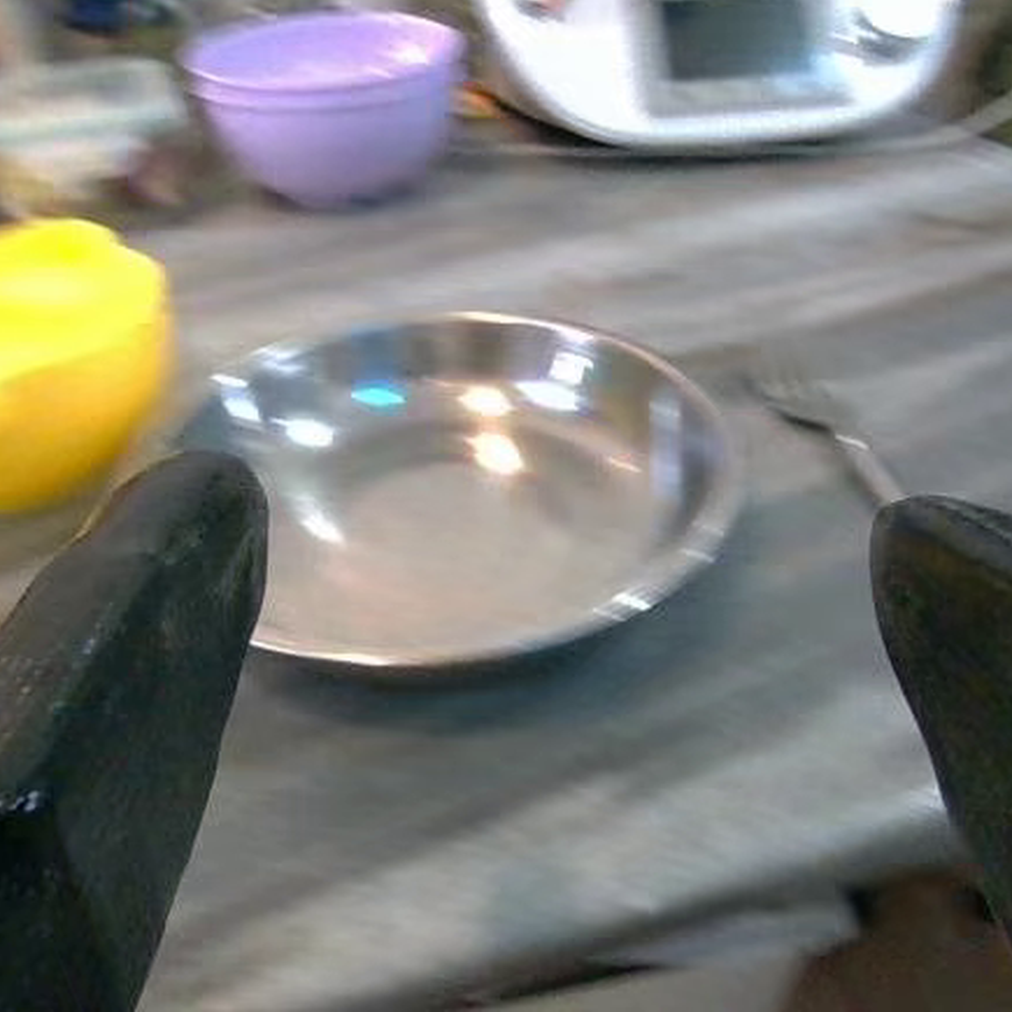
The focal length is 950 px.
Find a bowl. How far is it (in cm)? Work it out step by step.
Position in the image: (326, 105)
Edges: (213, 125), (449, 94)
Apparent size = sqrt((449 - 213)^2 + (125 - 94)^2) = 238 px
Real size: about 12.0 cm
Distance = focal length * real size / apparent size = 950 * 12.0 / 238 = 47.9 cm
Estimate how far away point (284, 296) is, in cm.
41.7
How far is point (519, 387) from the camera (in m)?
0.310
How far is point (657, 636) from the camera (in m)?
0.242
